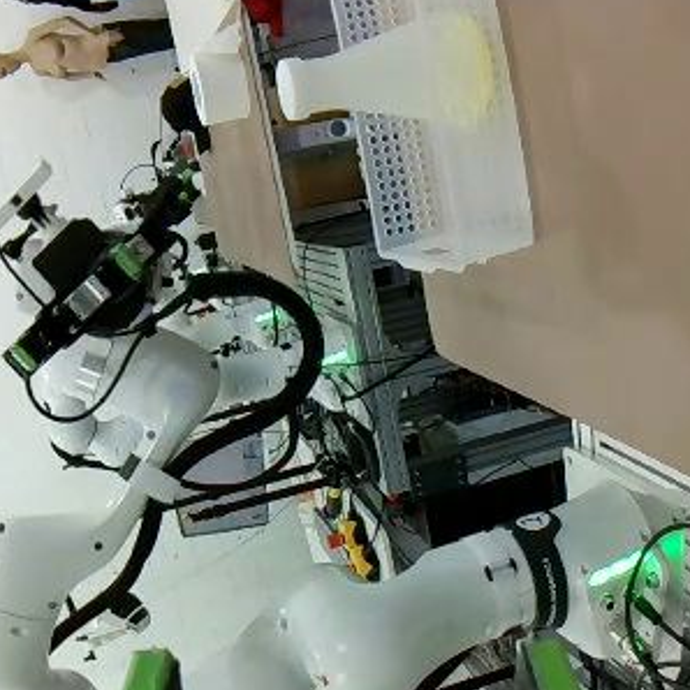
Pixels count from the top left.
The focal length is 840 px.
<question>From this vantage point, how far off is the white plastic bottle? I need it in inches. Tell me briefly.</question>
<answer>Measured from the camera, the white plastic bottle is 23.7 inches away.</answer>
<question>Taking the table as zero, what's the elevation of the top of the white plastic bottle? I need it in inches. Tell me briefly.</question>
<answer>The top of the white plastic bottle is 6.6 inches above the table.</answer>
